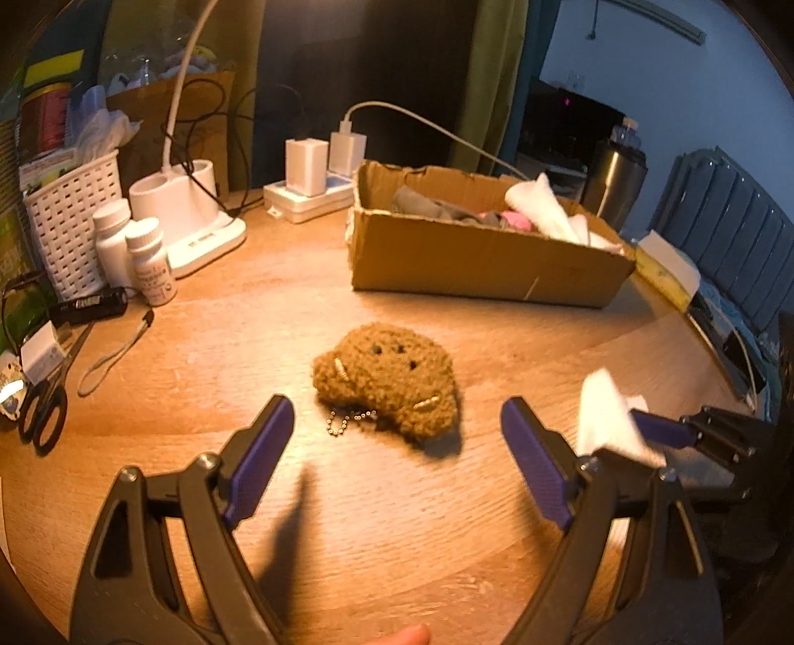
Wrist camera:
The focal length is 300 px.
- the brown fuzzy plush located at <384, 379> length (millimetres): 68
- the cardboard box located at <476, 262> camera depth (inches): 8.3
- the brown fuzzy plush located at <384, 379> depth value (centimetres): 14.1
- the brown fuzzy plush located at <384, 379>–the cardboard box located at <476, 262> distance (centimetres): 11.7
